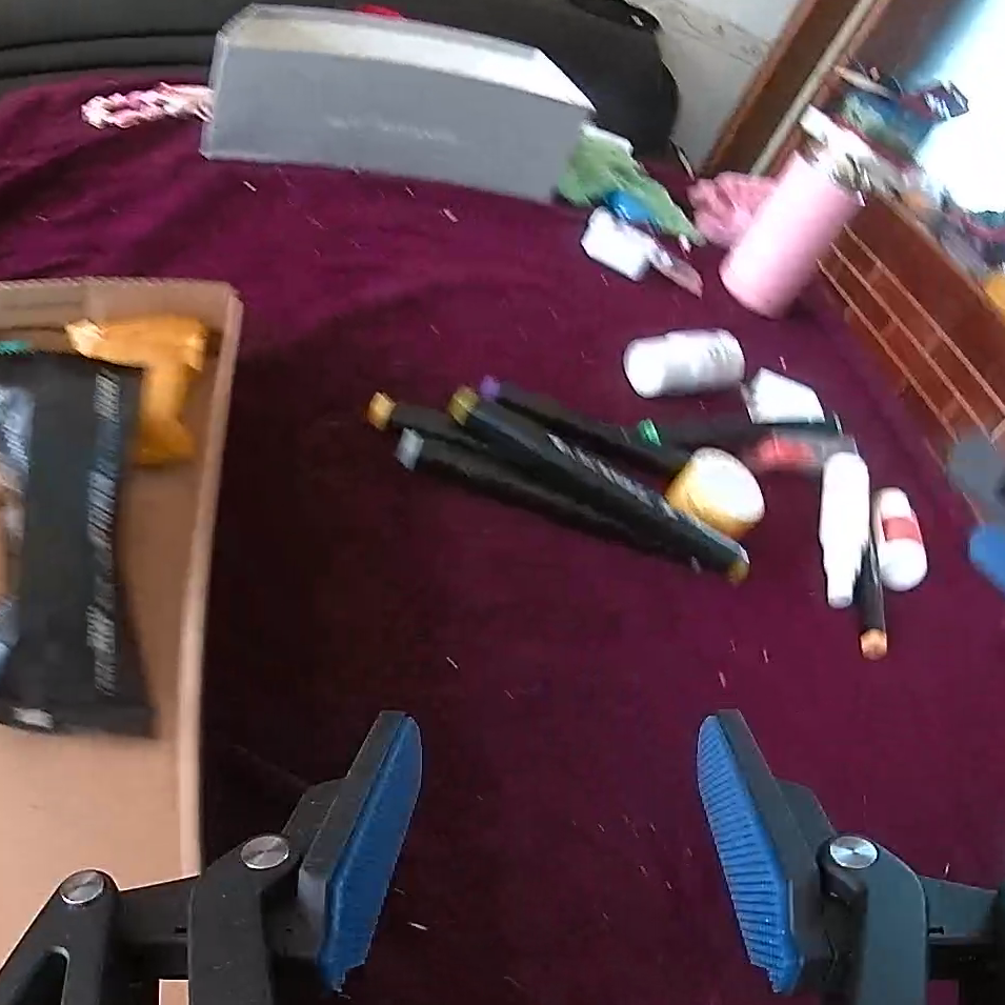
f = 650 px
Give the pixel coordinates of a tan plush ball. I'd need a view that shows the tan plush ball, and this one doesn't.
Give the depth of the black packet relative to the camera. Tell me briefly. The camera is 6.0 inches from the black packet.
